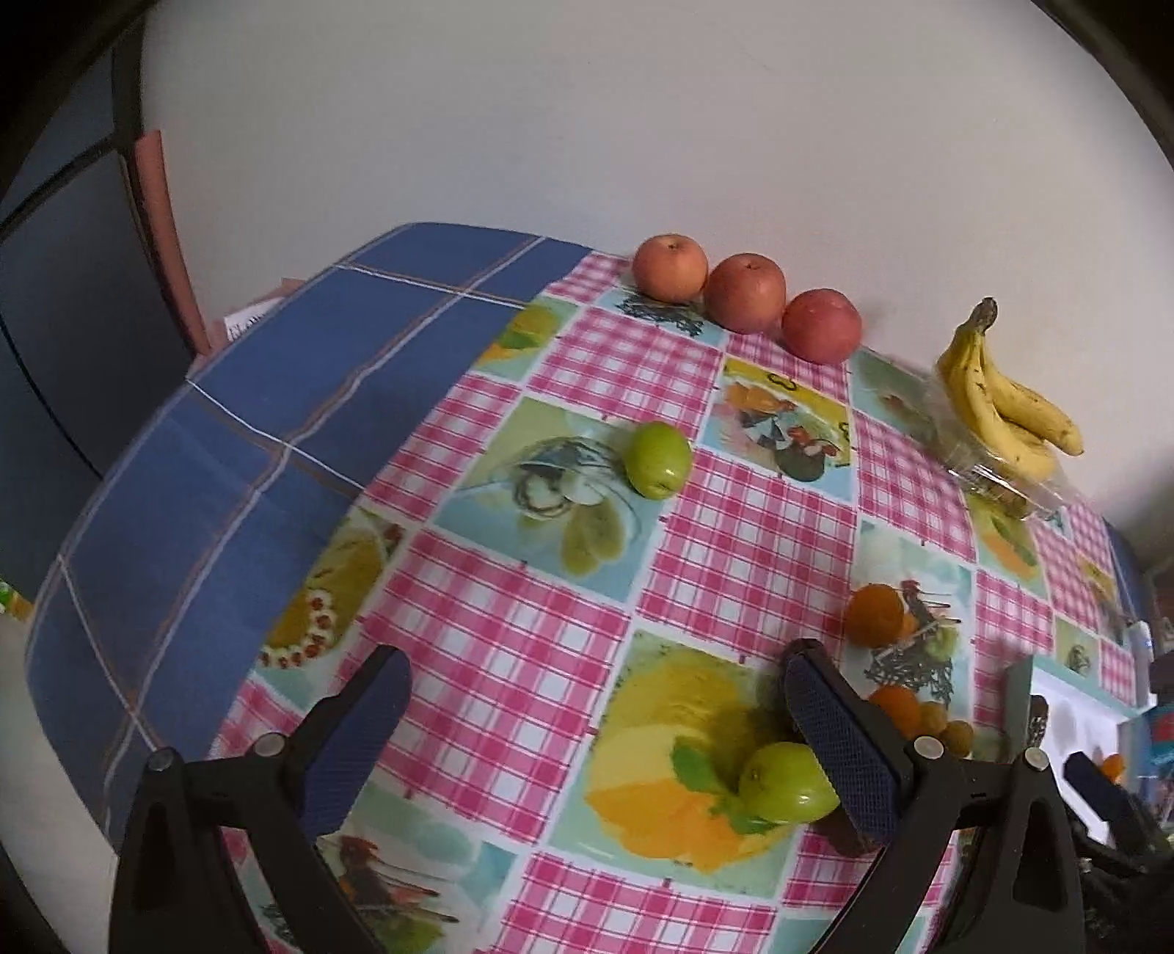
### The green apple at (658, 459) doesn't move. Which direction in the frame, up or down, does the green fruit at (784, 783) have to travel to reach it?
Up

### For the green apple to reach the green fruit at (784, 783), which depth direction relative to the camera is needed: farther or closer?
Closer

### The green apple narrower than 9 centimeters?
Yes

